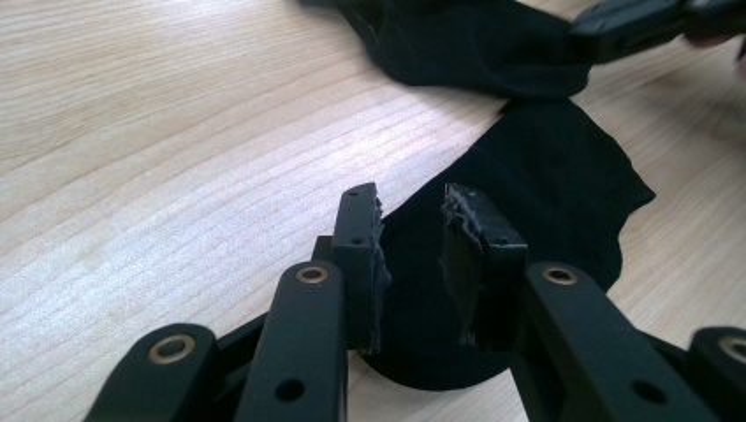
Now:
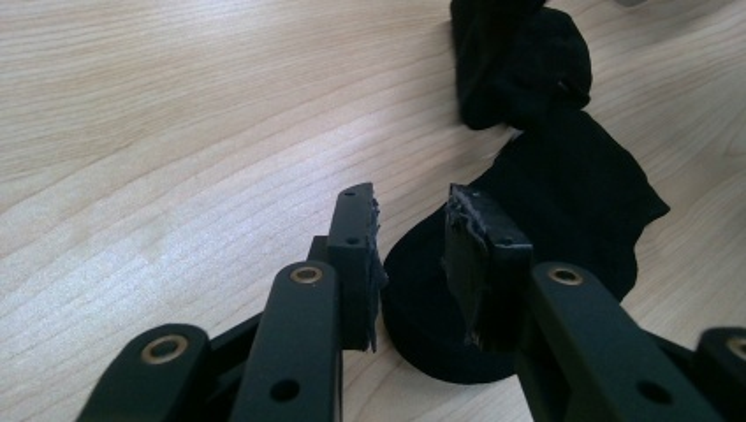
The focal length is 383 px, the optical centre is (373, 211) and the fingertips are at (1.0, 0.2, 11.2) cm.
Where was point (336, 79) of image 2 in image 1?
[298, 68]
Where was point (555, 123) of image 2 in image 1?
[536, 108]
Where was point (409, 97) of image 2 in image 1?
[375, 85]
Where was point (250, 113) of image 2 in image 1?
[203, 106]
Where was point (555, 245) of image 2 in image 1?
[536, 237]
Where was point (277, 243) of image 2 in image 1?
[232, 245]
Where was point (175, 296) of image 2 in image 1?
[118, 307]
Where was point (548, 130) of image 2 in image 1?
[528, 116]
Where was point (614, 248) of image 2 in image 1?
[598, 238]
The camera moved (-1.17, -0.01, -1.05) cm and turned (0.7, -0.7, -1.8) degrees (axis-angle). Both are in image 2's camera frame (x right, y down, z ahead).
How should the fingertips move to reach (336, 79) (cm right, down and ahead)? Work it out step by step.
Same point in image 1: (298, 68)
Lens distortion: small
With the camera's turn undone = (298, 68) rotated by (-0.7, 0.7, 1.8) degrees = (308, 71)
Disparity in x = 308 - 336 = -28 px
Pixels from centre = 308 - 373 = -65 px
Depth = (focal length · move right - pixels from centre · move ahead) / disparity = (383 · (-1.17) - (-65) · (-1.05)) / (-28) = (-448.11 - 68.25) / (-28) = -516.36 / (-28) = 18.4 cm
Right of the camera = (x - centre x) · depth / focal length = (336 - 373) · 18.4 / 383 = -1.8 cm
Down from the camera = (y - centre y) · depth / focal length = (79 - 211) · 18.4 / 383 = -6.3 cm
From the fingertips = (right, down, depth) - fingertips = (-1.8, -6.3, 18.4) - (1.0, 0.2, 11.2) = (-2.8, -6.5, 7.2) cm
Between the fingers? no
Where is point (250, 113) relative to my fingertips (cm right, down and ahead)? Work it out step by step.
Same point in image 1: (203, 106)
Lens distortion: small
With the camera's turn undone = (203, 106) rotated by (-0.7, 0.7, 1.8) degrees = (212, 106)
Disparity in x = 212 - 250 = -38 px
Pixels from centre = 212 - 373 = -161 px
Depth = (focal length · move right - pixels from centre · move ahead) / disparity = (383 · (-1.17) - (-161) · (-1.05)) / (-38) = (-448.11 - 169.05) / (-38) = -617.16 / (-38) = 16.2 cm
Right of the camera = (x - centre x) · depth / focal length = (250 - 373) · 16.2 / 383 = -5.2 cm
Down from the camera = (y - centre y) · depth / focal length = (113 - 211) · 16.2 / 383 = -4.1 cm
From the fingertips = (right, down, depth) - fingertips = (-5.2, -4.1, 16.2) - (1.0, 0.2, 11.2) = (-6.2, -4.3, 5.0) cm
Between the fingers? no
